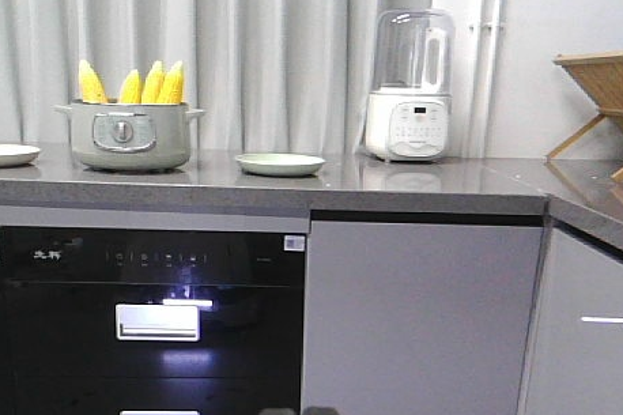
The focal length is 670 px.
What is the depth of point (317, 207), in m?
1.26
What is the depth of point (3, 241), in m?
1.29
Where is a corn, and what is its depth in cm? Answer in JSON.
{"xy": [172, 89], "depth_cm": 143.2}
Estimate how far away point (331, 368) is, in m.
1.38
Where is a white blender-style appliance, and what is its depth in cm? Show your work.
Position in the image: (411, 98)
Edges: (405, 159), (413, 10)
Size in pixels = √((413 - 405)² + (159 - 10)²) = 149 px
Actual size ≈ 36.5 cm
Depth = focal length × actual size / size in pixels = 670 × 36.5 / 149 = 164.1 cm
